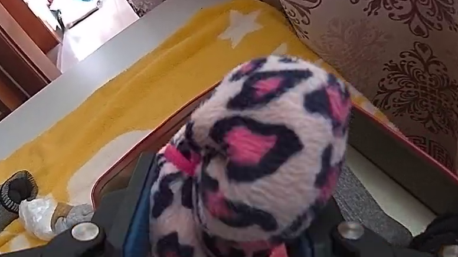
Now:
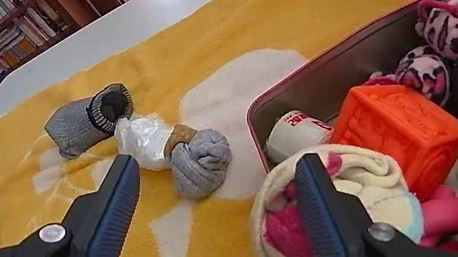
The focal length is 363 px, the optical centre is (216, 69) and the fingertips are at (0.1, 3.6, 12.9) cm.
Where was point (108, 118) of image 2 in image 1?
[14, 201]
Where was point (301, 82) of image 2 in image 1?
[137, 159]
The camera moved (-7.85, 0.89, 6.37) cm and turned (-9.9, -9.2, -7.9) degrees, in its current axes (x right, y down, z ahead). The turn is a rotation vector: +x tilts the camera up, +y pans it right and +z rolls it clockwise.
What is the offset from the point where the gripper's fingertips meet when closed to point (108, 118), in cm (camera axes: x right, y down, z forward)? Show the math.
In image 1: (14, 201)
Lens distortion: too large to triangulate
Depth ≈ 33.7 cm
Right of the camera ≈ -10.5 cm
Down from the camera ≈ 4.7 cm
From the fingertips = (right, down, depth) - fingertips = (-10.5, 4.7, 33.7) - (0.1, 3.6, 12.9) = (-10.6, 1.1, 20.8) cm
Is that point where the fingertips would close? no
